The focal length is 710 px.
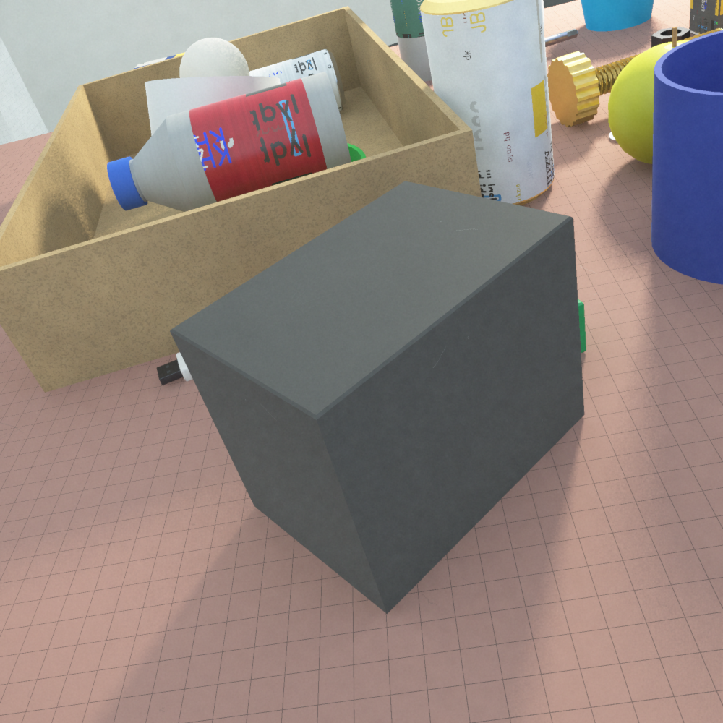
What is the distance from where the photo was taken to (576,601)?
227 mm

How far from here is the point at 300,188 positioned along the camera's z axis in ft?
1.172

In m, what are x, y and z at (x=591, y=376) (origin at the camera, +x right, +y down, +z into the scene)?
(0.099, 0.006, 0.307)

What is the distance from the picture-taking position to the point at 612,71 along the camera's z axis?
501mm

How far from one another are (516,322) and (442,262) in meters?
0.031

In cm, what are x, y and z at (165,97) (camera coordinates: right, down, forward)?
(-13.0, -17.5, 47.3)

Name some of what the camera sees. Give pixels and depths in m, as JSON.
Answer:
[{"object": "bottle", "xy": [235, 147], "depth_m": 0.408}]

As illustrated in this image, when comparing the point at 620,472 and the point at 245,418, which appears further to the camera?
the point at 620,472

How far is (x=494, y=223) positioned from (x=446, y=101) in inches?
7.81

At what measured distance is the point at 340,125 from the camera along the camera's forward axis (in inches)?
16.17

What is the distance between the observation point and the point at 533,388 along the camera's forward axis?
10.01 inches

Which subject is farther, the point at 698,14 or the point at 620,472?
the point at 698,14

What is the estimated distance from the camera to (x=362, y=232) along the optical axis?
260 mm

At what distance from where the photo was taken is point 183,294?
37.9cm

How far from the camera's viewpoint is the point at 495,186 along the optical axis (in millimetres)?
429

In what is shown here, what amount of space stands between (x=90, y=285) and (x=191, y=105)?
0.547ft

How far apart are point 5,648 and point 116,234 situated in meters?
0.193

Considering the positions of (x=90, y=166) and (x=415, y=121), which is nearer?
(x=415, y=121)
